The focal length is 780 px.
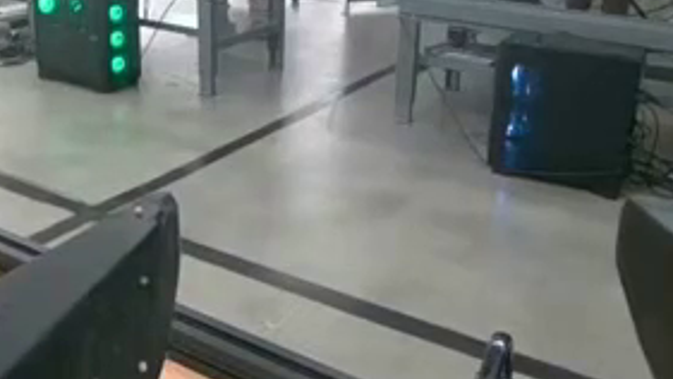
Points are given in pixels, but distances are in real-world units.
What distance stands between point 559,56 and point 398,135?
0.815 meters

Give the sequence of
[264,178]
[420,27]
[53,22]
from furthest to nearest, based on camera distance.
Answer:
[53,22], [420,27], [264,178]

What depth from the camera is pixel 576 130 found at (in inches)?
119.05

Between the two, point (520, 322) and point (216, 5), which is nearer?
point (520, 322)

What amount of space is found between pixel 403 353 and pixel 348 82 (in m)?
2.331

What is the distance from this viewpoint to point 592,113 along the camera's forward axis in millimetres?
2979

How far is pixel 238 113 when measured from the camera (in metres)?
3.633

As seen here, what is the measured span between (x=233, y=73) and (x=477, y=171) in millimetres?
1662

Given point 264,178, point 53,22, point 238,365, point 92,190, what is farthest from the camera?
point 53,22

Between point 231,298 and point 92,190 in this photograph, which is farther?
point 92,190

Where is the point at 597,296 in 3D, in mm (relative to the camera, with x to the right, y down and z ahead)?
(763, 307, 2321)

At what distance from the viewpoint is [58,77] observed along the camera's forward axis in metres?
4.153

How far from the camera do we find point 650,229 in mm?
96

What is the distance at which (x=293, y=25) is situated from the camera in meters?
5.058

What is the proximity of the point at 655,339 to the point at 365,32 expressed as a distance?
16.393 ft

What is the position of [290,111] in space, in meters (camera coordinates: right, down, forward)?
(-0.221, -0.379, 3.706)

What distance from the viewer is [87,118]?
11.365ft

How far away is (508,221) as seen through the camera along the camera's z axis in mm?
2747

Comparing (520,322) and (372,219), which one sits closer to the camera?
(520,322)

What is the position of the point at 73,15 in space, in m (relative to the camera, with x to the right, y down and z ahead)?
(-1.400, -0.922, 4.001)

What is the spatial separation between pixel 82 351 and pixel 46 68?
4422mm

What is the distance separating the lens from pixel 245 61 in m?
4.439

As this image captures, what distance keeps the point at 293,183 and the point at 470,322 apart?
103.8 centimetres
